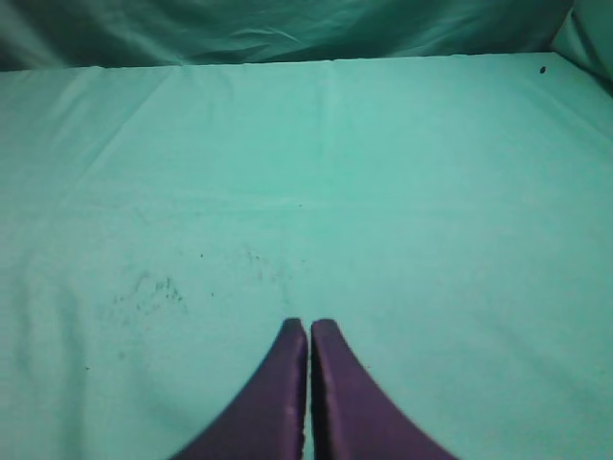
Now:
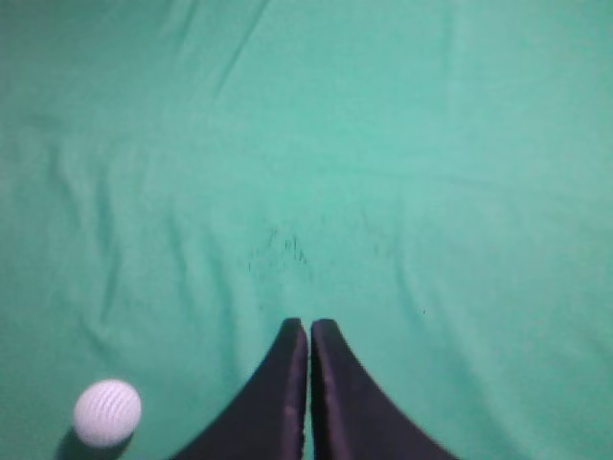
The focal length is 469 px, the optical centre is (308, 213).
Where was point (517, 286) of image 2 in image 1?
[409, 287]
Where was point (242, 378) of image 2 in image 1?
[89, 439]
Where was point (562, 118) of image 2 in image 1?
[429, 150]
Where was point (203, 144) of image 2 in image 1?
[69, 206]
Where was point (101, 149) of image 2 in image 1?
out of view
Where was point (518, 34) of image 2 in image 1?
[381, 99]
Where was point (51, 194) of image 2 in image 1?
out of view
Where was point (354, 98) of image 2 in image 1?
[235, 154]
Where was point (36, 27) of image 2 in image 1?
out of view
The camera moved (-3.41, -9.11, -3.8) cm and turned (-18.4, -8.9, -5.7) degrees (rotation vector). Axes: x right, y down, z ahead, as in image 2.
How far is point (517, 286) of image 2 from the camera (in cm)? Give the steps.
Same point in image 1: (409, 287)
Lens distortion: small
Without the rotation = (409, 287) rotated by (18.4, 8.9, 5.7) degrees = (488, 149)
Disparity in y = 149 - 286 = -137 px
Pixels from centre = 149 - 213 = -64 px
Depth = (focal length * move down - pixels from centre * move ahead) / disparity = (469 * (-9.11) - (-64) * (-3.8)) / (-137) = (-4272.59 - 243.2) / (-137) = -4515.79 / (-137) = 33.0 cm
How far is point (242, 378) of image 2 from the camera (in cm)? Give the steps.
Same point in image 1: (89, 439)
Lens distortion: small
Without the rotation = (89, 439) rotated by (18.4, 8.9, 5.7) degrees = (175, 250)
Disparity in y = 250 - 378 = -128 px
Pixels from centre = 250 - 213 = 37 px
Depth = (focal length * move down - pixels from centre * move ahead) / disparity = (469 * (-9.11) - 37 * (-3.8)) / (-128) = (-4272.59 - (-140.6)) / (-128) = -4131.99 / (-128) = 32.3 cm
